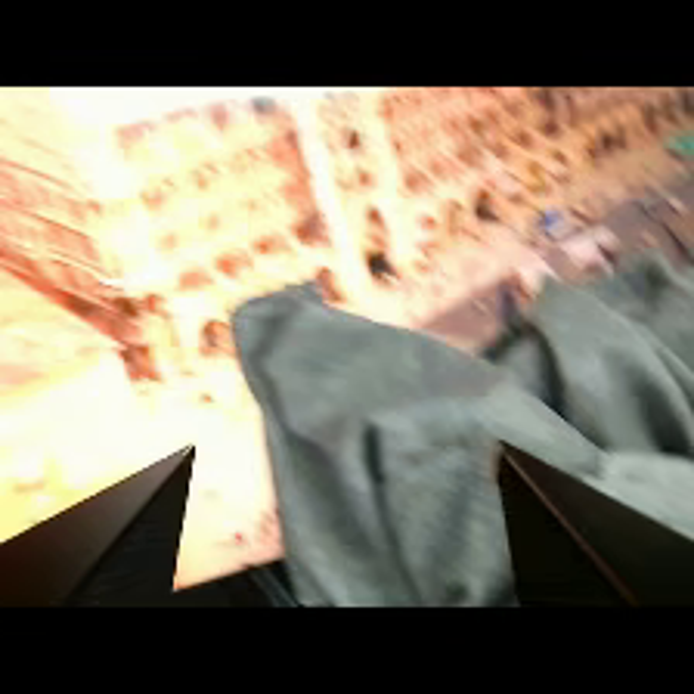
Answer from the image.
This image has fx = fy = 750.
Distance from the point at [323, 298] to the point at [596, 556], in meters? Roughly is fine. I get 0.37m.
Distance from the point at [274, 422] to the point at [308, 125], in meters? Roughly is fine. I get 0.18m.
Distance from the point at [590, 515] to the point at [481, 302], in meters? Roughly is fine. I get 0.40m.
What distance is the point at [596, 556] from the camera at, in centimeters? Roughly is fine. It's 8cm away.
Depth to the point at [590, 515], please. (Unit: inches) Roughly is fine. Maybe 4in.
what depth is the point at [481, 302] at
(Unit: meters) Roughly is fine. Approximately 0.49m.
